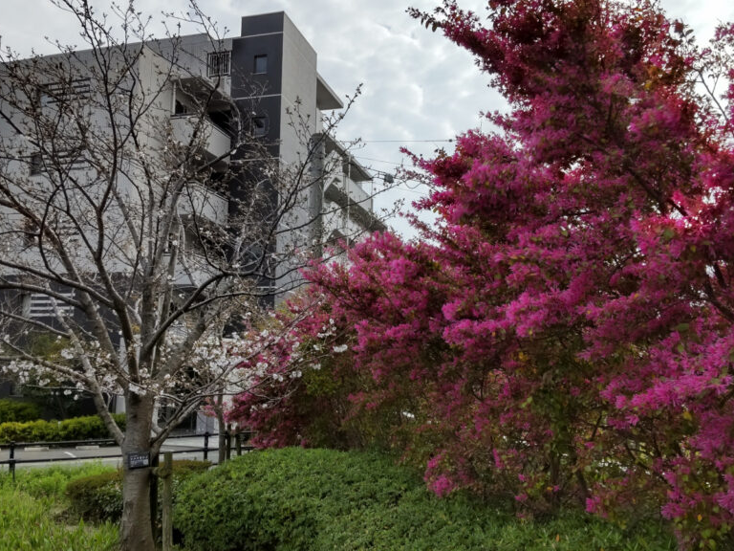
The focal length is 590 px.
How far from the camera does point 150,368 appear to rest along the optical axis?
546cm

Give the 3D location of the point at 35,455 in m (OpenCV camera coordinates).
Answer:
(-8.49, 4.62, 14.92)

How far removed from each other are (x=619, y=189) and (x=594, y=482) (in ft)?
5.88

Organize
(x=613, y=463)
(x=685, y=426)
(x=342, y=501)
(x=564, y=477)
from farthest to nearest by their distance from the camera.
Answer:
(x=342, y=501)
(x=564, y=477)
(x=613, y=463)
(x=685, y=426)

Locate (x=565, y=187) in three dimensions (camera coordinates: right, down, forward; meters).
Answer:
(1.16, -0.51, 3.45)

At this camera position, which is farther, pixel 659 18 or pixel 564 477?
pixel 564 477

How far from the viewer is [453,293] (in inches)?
181

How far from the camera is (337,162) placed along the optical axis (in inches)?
233

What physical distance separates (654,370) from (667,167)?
3.28ft

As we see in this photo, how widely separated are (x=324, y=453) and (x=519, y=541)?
3.33 meters

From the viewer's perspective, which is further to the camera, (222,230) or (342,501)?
(222,230)

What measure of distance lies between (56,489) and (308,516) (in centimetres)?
555

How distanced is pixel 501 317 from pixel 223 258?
4.14 m

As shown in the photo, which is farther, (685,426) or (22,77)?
(22,77)

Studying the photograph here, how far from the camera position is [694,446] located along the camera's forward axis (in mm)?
2713

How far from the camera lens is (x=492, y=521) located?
4.26 meters

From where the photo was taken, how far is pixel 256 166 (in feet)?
40.9

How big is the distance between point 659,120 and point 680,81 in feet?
2.47

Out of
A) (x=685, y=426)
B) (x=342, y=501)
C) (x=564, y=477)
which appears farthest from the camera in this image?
(x=342, y=501)

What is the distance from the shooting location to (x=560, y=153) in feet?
10.6

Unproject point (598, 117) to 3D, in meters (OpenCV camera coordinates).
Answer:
(1.20, -0.82, 3.05)

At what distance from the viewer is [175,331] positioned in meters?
11.3

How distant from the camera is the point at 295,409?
8285 millimetres
